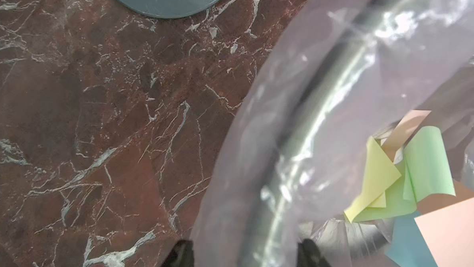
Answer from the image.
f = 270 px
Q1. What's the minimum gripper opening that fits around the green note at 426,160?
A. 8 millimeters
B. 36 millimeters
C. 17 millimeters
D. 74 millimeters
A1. B

